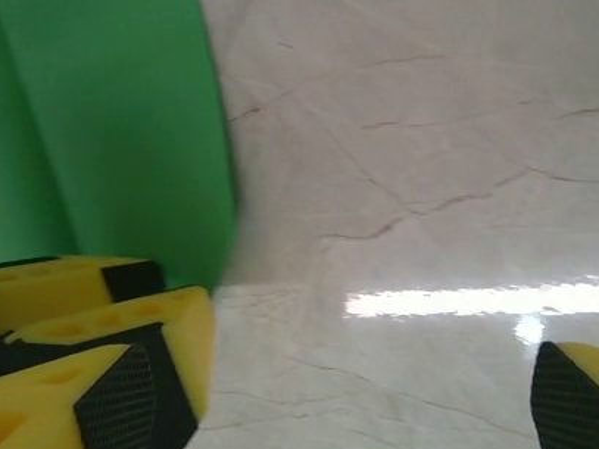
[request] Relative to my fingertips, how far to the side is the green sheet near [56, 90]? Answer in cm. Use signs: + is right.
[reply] -10.7
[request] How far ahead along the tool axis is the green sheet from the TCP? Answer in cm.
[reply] 13.9
